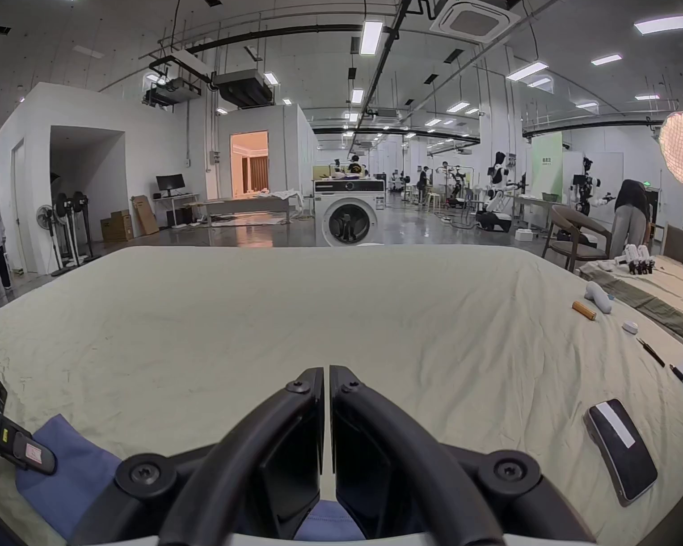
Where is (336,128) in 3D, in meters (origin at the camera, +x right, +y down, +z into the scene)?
(-0.134, -4.635, 7.262)

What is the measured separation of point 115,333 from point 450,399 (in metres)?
0.615

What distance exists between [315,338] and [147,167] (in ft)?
20.761

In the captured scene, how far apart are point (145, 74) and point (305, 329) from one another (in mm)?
7740

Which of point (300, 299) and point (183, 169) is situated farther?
point (183, 169)

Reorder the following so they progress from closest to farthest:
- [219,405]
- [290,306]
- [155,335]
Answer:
1. [219,405]
2. [155,335]
3. [290,306]

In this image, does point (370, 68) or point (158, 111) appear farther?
point (370, 68)

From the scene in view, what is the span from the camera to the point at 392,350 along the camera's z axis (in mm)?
395

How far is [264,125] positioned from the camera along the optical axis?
597.2 centimetres

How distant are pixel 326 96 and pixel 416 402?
9474mm

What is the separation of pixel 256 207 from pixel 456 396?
1988 millimetres

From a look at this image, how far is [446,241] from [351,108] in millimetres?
6037

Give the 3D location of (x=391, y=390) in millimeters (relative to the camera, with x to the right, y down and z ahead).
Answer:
(67, 158, 315)

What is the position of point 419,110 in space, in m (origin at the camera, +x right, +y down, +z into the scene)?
(2.694, -5.398, 7.115)

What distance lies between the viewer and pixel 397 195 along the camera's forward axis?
753.3cm

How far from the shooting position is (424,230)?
4395mm

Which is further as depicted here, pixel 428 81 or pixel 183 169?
pixel 428 81

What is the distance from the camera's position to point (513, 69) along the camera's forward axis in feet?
15.105

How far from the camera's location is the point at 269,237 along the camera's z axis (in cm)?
402.7

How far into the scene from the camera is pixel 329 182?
199.6 centimetres

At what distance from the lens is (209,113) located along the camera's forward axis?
5296 mm

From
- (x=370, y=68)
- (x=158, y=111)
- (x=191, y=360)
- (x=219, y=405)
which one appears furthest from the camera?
(x=370, y=68)

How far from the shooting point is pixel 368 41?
3.146 meters
